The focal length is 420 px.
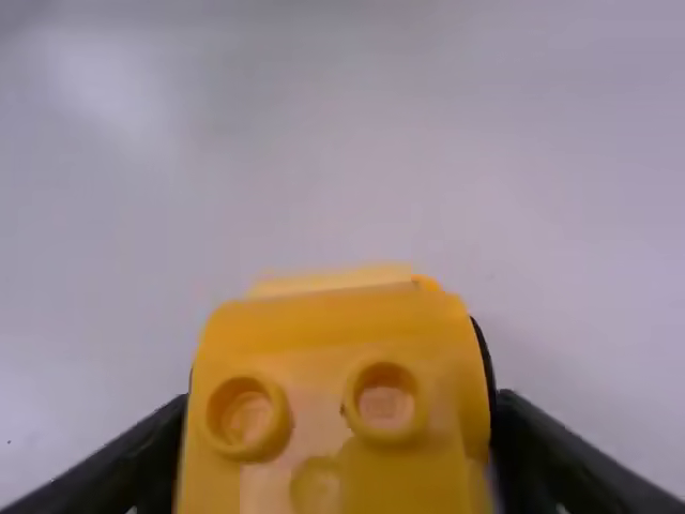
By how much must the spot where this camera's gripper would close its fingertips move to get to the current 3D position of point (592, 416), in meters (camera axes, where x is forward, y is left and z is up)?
(0.004, -0.058, -0.002)

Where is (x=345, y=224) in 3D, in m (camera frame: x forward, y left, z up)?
(0.138, 0.000, 0.012)

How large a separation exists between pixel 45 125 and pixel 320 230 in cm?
14.5

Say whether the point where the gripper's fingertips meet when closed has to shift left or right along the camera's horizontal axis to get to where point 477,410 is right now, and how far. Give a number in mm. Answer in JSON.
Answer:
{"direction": "right", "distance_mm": 22}

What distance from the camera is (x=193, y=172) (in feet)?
0.521

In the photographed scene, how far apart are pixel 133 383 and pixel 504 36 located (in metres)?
0.199

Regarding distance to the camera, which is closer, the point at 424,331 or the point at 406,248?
the point at 424,331

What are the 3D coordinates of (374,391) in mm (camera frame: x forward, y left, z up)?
(68, -5, -21)

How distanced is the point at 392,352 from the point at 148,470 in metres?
0.043

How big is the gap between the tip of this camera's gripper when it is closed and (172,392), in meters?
0.050

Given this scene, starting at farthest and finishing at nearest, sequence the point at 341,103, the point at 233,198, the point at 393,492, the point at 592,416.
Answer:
the point at 341,103
the point at 233,198
the point at 592,416
the point at 393,492

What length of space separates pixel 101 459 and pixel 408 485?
47 millimetres

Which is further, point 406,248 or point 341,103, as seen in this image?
point 341,103

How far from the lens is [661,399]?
3.90 inches

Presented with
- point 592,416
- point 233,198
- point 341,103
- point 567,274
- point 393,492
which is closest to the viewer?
point 393,492

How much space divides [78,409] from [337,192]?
0.330 feet

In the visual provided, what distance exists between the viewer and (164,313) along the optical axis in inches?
4.98

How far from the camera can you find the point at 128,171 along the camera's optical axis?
16.3 cm

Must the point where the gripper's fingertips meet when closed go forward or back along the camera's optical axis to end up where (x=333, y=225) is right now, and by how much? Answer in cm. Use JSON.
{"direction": "forward", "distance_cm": 4.3}

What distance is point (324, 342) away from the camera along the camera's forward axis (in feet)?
0.238

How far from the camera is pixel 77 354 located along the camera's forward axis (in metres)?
0.122

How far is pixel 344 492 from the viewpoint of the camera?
6.2 centimetres

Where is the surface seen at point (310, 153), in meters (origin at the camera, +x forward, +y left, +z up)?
(0.157, 0.012, 0.041)

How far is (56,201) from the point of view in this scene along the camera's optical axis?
0.159 meters

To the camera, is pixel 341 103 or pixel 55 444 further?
pixel 341 103

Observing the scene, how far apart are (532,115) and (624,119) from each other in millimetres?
32

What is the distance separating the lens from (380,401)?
0.068 m
